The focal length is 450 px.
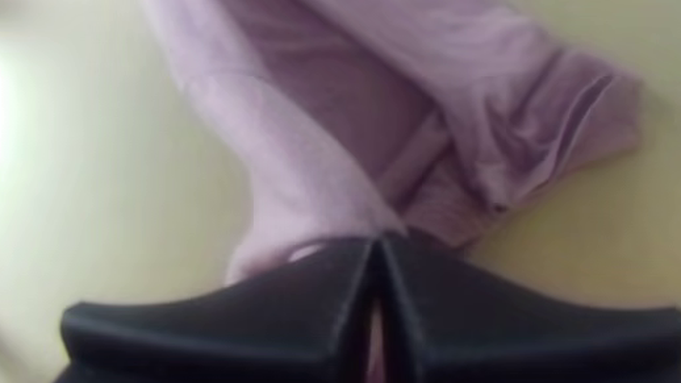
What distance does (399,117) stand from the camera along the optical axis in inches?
11.37

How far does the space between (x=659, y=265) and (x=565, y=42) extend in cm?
18.4

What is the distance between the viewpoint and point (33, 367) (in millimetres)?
257

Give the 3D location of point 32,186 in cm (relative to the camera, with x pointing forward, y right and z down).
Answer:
(29.5, -24.2, 0.6)

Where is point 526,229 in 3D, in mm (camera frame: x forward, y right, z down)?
(270, 117, 27)

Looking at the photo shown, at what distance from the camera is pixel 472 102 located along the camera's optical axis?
10.28 inches

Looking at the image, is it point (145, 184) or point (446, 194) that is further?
point (145, 184)

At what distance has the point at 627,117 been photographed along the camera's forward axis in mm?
269

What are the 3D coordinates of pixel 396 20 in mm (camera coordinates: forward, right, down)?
(315, 40, -126)

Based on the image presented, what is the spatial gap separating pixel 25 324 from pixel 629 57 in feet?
1.682

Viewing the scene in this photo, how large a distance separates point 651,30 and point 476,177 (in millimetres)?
235

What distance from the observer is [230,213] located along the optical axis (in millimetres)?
283

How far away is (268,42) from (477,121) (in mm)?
153

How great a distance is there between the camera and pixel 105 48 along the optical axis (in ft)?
1.063

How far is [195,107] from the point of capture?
0.304m

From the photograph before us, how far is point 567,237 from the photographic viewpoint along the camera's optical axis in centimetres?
26.6

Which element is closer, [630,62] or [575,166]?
[575,166]

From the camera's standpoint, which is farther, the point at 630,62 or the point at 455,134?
the point at 630,62

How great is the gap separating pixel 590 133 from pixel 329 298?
0.255m

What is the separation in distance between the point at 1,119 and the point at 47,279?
15.5cm

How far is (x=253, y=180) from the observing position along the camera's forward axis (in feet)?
0.932
